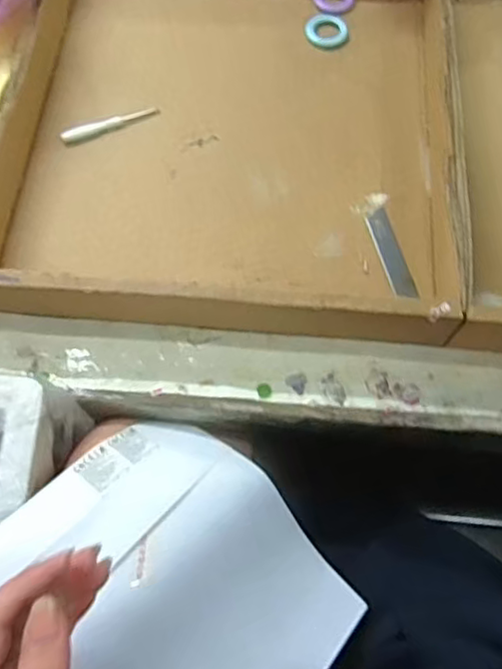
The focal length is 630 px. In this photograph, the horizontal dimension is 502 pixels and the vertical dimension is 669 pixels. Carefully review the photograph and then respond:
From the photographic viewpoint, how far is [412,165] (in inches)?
20.05

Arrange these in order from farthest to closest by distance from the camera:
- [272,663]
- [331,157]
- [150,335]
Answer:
1. [331,157]
2. [150,335]
3. [272,663]

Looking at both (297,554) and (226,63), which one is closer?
(297,554)

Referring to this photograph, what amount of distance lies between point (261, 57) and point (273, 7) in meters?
0.065

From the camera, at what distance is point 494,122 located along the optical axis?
21.01 inches

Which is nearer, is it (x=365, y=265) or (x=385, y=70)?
(x=365, y=265)

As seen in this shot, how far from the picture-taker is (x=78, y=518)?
390 millimetres

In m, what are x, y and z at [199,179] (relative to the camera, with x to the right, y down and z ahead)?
(-0.043, -0.127, 0.508)

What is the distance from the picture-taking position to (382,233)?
48.8cm

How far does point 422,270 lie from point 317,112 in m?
0.171

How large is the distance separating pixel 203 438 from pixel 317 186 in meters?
0.220

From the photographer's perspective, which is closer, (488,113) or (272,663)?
(272,663)

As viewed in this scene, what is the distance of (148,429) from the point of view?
0.451 m

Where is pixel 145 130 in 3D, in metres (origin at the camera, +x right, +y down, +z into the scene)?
(-0.090, -0.174, 0.525)

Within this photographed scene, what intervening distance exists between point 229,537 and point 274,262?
200mm

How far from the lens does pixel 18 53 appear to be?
50.0 cm

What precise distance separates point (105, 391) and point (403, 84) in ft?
1.193

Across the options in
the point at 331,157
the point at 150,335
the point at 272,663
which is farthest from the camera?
the point at 331,157

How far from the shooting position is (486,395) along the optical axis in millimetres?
449

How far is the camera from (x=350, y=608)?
44.7 cm

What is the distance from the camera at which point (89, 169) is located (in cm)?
51.1

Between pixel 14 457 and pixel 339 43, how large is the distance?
0.441 m

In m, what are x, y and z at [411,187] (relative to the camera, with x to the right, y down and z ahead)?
(0.129, -0.119, 0.502)
